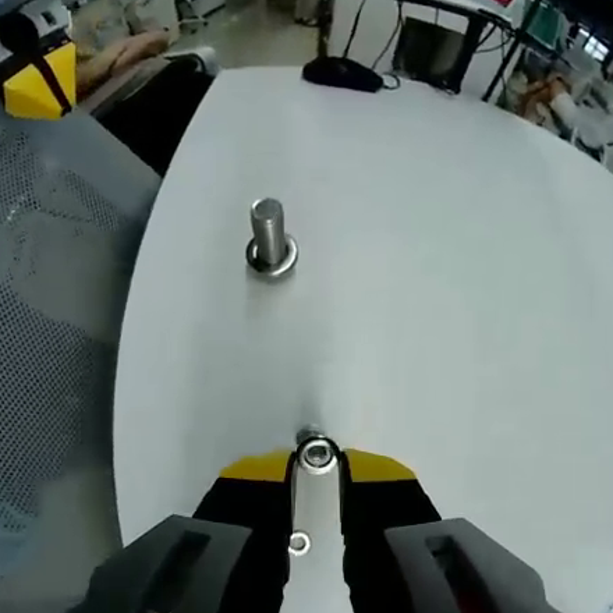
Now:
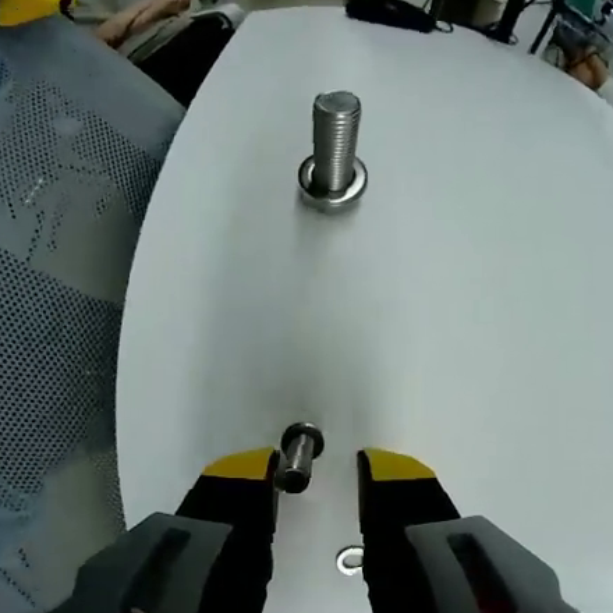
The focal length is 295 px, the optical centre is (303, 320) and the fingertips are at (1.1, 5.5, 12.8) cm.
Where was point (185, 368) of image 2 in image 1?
[174, 401]
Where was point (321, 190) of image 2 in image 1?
[264, 263]
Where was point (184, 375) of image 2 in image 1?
[174, 406]
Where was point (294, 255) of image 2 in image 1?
[246, 316]
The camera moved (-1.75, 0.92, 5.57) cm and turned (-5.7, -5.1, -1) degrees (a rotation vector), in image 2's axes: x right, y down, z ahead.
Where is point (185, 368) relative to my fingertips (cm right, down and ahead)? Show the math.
Match in image 1: (174, 401)
Lens distortion: too large to triangulate
Estimated depth ≈ 14.8 cm
Right of the camera ≈ -6.3 cm
Down from the camera ≈ 2.6 cm
Offset = (right, down, depth) − fingertips = (-6.3, 2.6, 14.8) − (1.1, 5.5, 12.8) = (-7.4, -2.9, 2.0) cm
Would the fingertips close on that exact spot? no
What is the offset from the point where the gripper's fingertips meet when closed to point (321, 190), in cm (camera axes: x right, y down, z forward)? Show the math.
Match in image 1: (264, 263)
Lens distortion: too large to triangulate
Estimated depth ≈ 14.2 cm
Right of the camera ≈ 0.9 cm
Down from the camera ≈ -6.8 cm
Offset = (right, down, depth) − fingertips = (0.9, -6.8, 14.2) − (1.1, 5.5, 12.8) = (-0.2, -12.3, 1.4) cm
Would the fingertips close on that exact spot? no
